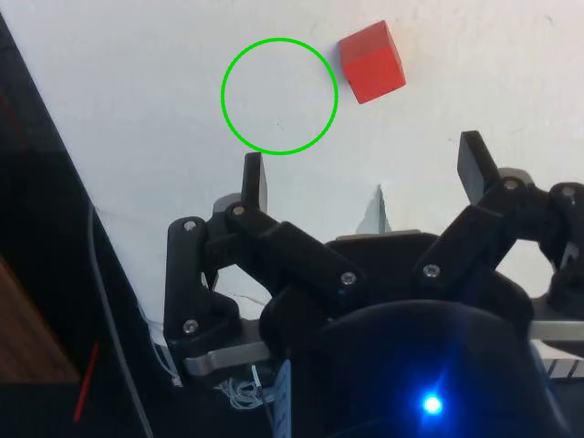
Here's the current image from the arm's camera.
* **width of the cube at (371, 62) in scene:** 5 cm
